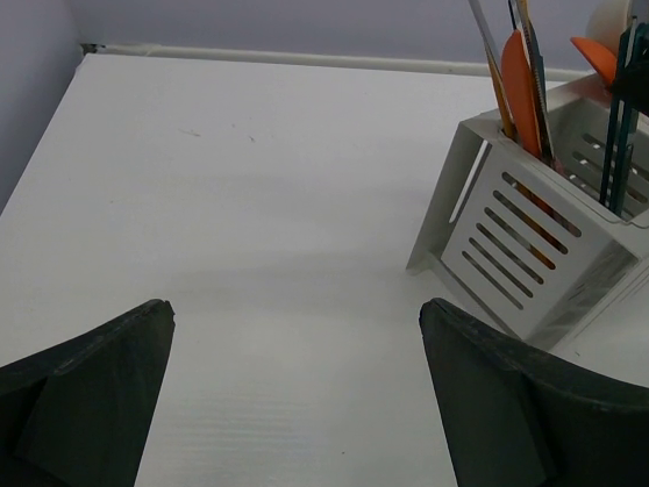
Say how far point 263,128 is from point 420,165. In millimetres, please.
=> about 150 mm
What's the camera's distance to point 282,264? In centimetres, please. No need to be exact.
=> about 33 cm
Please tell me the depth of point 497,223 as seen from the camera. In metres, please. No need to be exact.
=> about 0.26 m
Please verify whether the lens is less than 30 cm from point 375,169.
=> no
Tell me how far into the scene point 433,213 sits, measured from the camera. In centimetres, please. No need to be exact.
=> about 29 cm
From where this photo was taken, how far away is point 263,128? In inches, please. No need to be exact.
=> about 17 in
